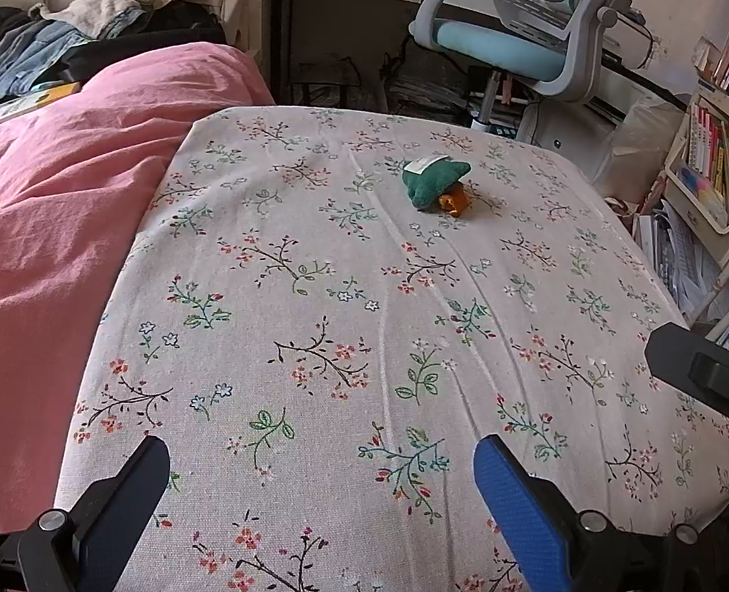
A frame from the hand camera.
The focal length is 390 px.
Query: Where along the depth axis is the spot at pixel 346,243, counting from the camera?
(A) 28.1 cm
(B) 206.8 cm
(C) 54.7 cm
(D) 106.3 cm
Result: A
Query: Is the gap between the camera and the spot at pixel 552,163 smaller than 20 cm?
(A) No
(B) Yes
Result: A
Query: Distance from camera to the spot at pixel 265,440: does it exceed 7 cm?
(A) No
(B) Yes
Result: B
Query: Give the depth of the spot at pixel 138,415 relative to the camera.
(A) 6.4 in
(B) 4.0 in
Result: A
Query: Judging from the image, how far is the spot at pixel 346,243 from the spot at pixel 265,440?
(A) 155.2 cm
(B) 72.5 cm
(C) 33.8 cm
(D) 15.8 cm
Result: D
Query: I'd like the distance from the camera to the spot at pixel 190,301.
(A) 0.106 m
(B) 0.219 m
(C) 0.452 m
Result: B
